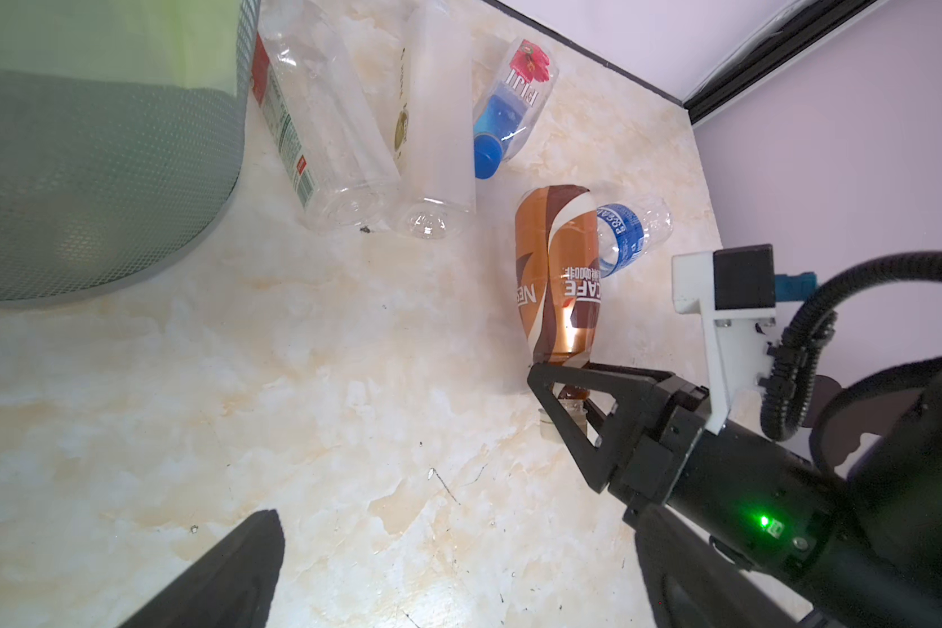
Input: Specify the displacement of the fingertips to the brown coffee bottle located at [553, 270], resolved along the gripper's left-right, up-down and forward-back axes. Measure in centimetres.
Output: right: 7, up: 0 and forward: 17
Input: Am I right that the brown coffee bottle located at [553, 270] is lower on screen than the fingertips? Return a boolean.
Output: False
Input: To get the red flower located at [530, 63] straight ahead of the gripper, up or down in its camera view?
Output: up
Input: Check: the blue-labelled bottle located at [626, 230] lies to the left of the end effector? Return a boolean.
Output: False
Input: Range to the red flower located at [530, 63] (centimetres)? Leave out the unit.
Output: 36
